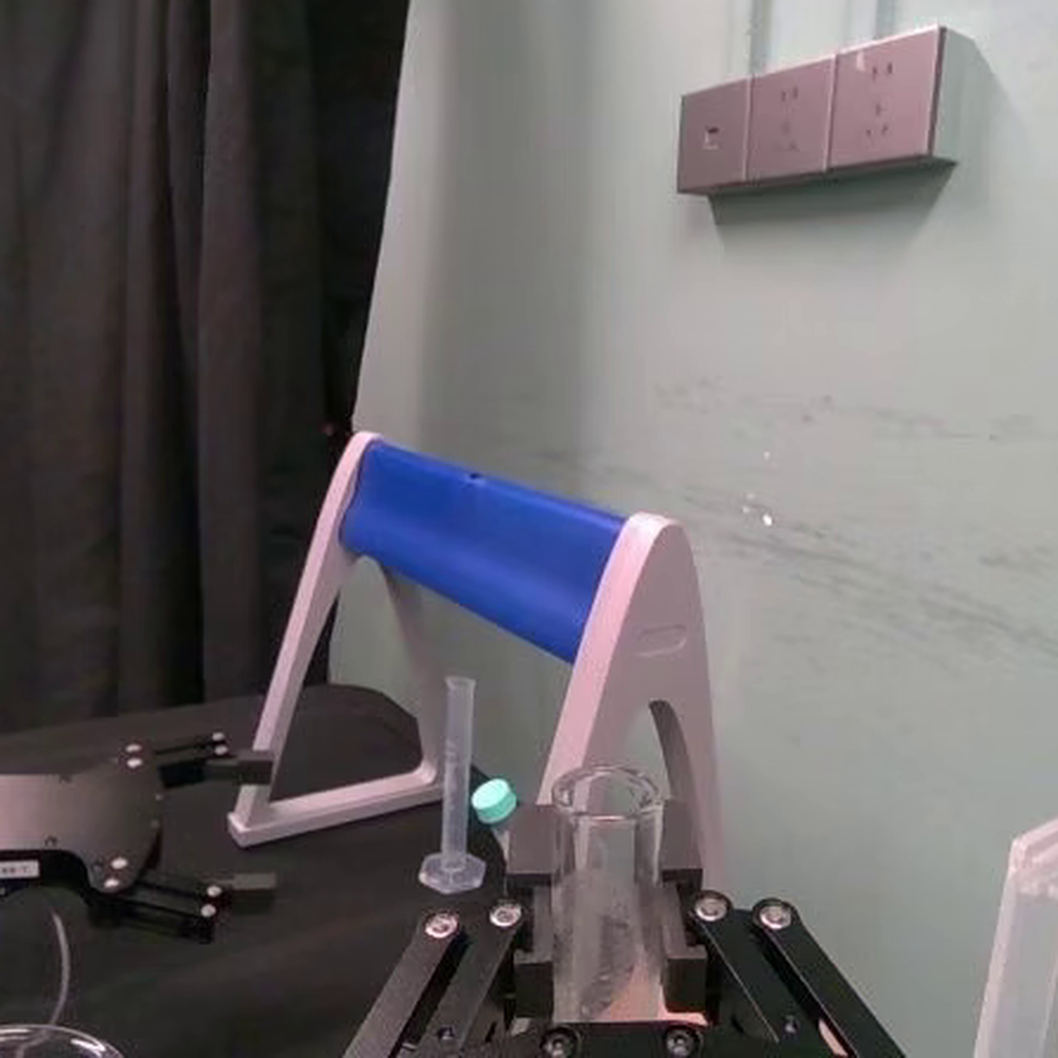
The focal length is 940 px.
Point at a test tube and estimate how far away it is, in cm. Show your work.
Location: (448, 869)
Edge pixels: (452, 678), (452, 893)
Size in the image = 893 - 678 = 215 px
Actual size: about 13.9 cm
Distance = focal length * actual size / size in the image = 940 * 13.9 / 215 = 60.8 cm
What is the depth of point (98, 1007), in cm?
46.5
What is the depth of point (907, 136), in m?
0.657
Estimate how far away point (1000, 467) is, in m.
0.657
